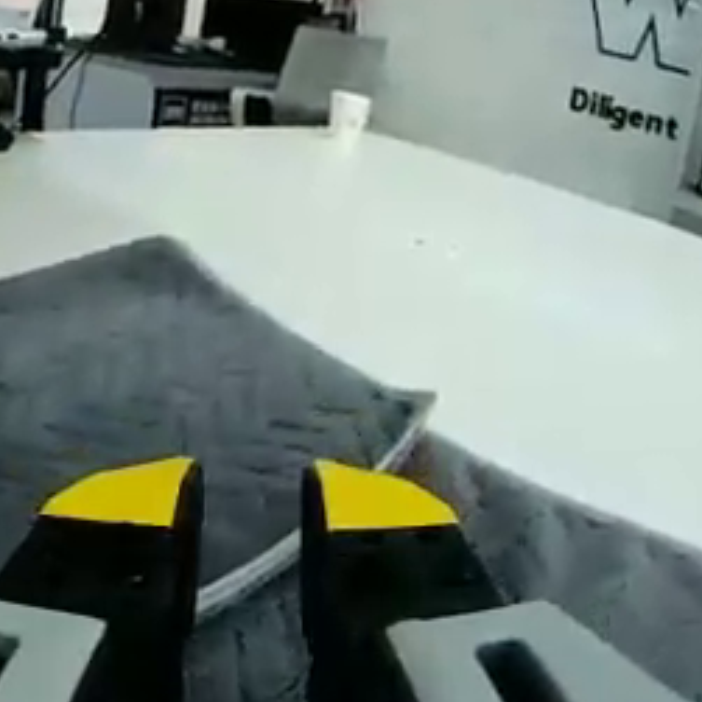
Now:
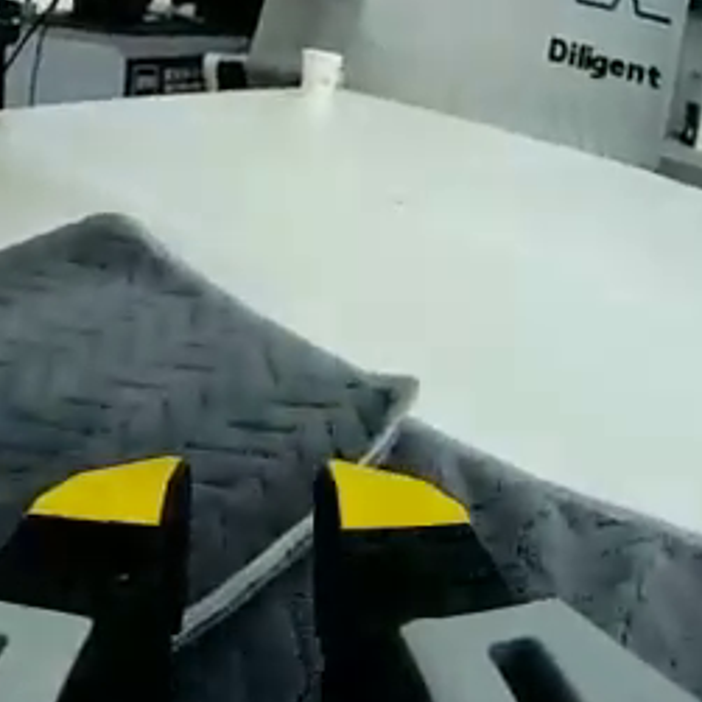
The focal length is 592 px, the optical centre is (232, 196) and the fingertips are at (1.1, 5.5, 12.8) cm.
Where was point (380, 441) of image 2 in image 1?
[397, 446]
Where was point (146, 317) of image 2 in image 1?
[195, 329]
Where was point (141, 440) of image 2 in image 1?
[195, 434]
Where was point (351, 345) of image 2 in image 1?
[375, 363]
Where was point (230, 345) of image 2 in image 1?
[271, 357]
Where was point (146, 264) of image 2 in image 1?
[195, 284]
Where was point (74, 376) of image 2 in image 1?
[133, 376]
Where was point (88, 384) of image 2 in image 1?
[146, 384]
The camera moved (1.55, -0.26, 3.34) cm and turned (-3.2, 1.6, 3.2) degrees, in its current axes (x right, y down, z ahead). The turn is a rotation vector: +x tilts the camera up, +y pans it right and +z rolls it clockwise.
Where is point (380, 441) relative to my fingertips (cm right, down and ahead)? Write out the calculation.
Match in image 1: (397, 446)
Lens distortion: too large to triangulate
Estimated depth ≈ 17.6 cm
Right of the camera ≈ 4.8 cm
Down from the camera ≈ 7.9 cm
Offset = (right, down, depth) − fingertips = (4.8, 7.9, 17.6) − (1.1, 5.5, 12.8) = (3.7, 2.4, 4.8) cm
Between the fingers? no
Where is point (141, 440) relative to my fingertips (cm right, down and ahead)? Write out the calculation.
Match in image 1: (195, 434)
Lens distortion: too large to triangulate
Estimated depth ≈ 18.6 cm
Right of the camera ≈ -3.1 cm
Down from the camera ≈ 8.2 cm
Offset = (right, down, depth) − fingertips = (-3.1, 8.2, 18.6) − (1.1, 5.5, 12.8) = (-4.2, 2.7, 5.8) cm
Between the fingers? no
